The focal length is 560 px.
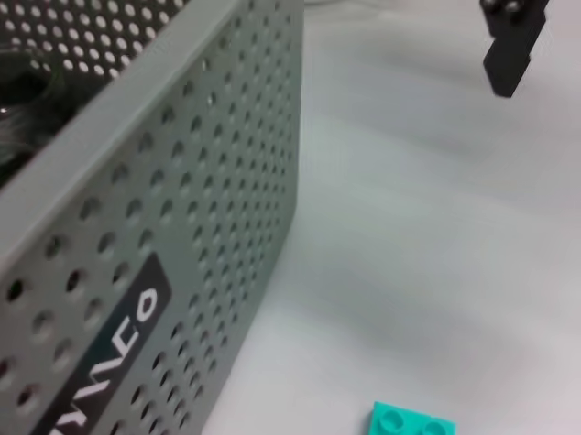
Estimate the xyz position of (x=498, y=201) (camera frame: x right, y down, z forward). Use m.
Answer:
(0.110, -0.009, 0.298)

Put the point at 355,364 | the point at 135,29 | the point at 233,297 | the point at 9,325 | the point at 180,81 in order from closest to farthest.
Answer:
1. the point at 9,325
2. the point at 180,81
3. the point at 233,297
4. the point at 355,364
5. the point at 135,29

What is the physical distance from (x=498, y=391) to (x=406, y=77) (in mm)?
217

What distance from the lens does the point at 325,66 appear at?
383 millimetres

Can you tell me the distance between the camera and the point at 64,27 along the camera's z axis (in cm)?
30.2

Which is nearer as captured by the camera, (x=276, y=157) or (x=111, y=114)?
(x=111, y=114)

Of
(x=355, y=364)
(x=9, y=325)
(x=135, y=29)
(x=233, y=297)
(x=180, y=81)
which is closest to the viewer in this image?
(x=9, y=325)

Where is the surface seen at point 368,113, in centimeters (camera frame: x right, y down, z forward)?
(4.9, -6.5, 34.9)

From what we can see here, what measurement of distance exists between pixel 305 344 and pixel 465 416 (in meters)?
0.070

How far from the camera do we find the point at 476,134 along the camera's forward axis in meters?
0.334

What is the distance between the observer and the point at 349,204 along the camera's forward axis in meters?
0.298

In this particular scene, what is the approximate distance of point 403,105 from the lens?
35.3 cm

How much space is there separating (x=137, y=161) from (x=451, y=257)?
194 millimetres

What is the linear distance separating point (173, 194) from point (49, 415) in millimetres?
56

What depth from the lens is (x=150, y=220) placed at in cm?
13.0

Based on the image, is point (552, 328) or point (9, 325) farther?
point (552, 328)

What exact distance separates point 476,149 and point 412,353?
5.49 inches

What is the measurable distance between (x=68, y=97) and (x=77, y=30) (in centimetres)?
3.6

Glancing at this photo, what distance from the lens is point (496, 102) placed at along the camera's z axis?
1.160ft

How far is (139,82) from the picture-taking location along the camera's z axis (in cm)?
10.6

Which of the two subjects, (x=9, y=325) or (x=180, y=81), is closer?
(x=9, y=325)

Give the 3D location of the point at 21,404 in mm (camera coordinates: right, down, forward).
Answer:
(-50, 35, 104)

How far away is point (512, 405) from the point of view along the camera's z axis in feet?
0.741
